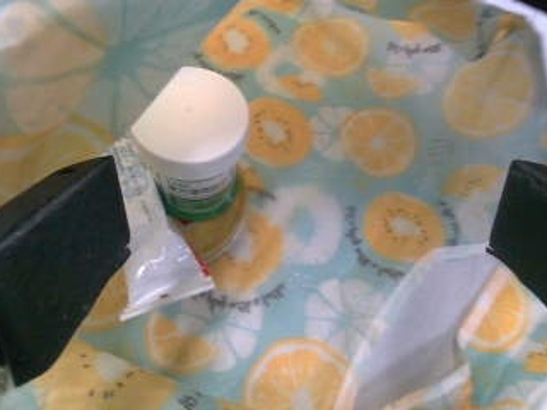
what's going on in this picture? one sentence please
a small container with a white lid and a white tube or packet are lying on fruit-patterned fabric, with dark gripper fingers at the left and right edges.
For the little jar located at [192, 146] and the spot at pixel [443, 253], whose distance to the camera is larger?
The spot at pixel [443, 253]
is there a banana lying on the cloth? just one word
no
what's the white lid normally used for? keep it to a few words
closing the container
